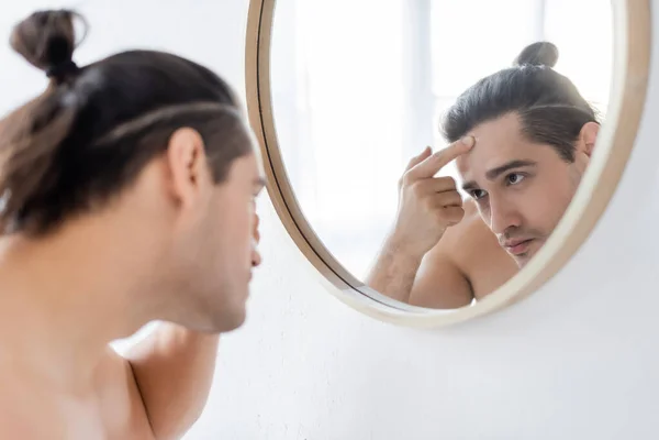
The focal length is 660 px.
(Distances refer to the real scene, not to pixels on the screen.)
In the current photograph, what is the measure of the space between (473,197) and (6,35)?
1.05 m

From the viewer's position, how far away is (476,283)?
2.02ft

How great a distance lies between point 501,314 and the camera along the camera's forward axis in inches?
24.1

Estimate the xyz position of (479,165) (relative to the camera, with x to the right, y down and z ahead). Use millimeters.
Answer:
(137, -50, 605)

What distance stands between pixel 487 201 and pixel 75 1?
0.95 metres

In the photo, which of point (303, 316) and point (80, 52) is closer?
point (303, 316)

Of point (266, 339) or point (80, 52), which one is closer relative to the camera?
point (266, 339)

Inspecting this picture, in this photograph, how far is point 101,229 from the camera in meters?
0.56

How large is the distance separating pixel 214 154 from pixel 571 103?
30cm

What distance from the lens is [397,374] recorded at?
0.73 m

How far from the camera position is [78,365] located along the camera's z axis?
602 millimetres

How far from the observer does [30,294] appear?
1.85ft

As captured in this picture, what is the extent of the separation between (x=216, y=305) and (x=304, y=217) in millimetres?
213

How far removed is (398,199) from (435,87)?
0.40ft

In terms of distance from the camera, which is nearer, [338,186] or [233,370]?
[338,186]

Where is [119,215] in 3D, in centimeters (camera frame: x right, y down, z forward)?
(-18, 0, 56)

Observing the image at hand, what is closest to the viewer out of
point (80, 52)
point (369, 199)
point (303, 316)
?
point (369, 199)

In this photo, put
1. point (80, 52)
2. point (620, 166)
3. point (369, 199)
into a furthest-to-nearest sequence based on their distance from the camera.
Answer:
point (80, 52) > point (369, 199) > point (620, 166)

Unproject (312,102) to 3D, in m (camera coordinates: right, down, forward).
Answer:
(-0.02, -0.14, 0.79)

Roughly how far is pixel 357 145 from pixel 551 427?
13.5 inches

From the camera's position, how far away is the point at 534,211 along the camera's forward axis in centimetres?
57

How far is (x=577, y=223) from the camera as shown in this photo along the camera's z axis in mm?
524

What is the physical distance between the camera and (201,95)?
58 centimetres
